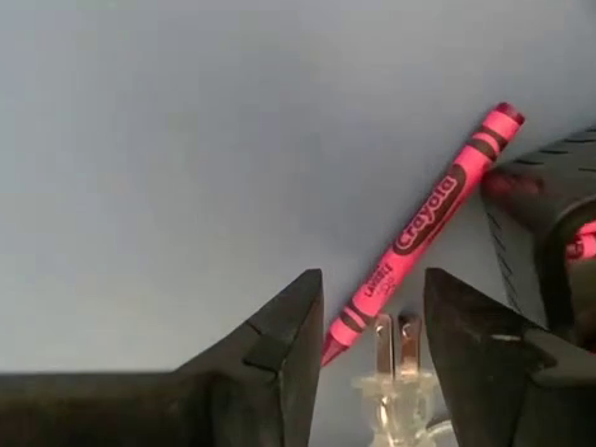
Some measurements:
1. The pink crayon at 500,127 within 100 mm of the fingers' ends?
Yep.
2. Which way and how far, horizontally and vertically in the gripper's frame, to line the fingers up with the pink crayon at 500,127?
Right: 31 mm / up: 40 mm.
